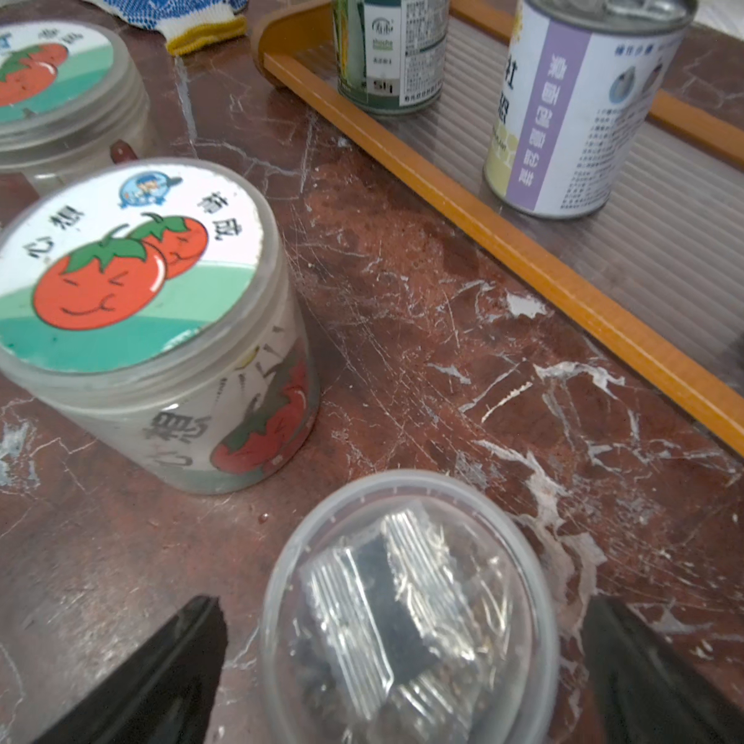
Query: Forward gap along the tool axis between gripper tips and the green-labelled can near (x=388, y=35) (meters)?
Result: ~0.236 m
Query: How far is the fingertip position from the tomato-lidded jar near (x=136, y=311) (meters)?
Result: ~0.098 m
Query: How far do the fingertips need to slide left or right to match up with the green-labelled can near (x=388, y=35) (meters)?
Result: Left: 0.010 m
